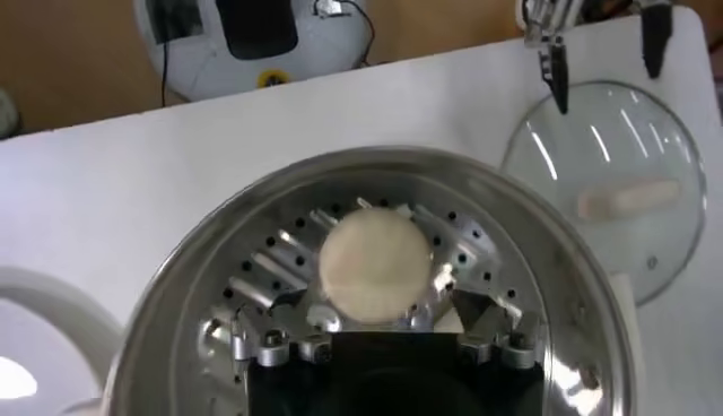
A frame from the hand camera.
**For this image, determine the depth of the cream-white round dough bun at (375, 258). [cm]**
24.3 cm

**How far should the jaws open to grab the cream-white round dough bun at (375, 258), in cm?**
7.6 cm

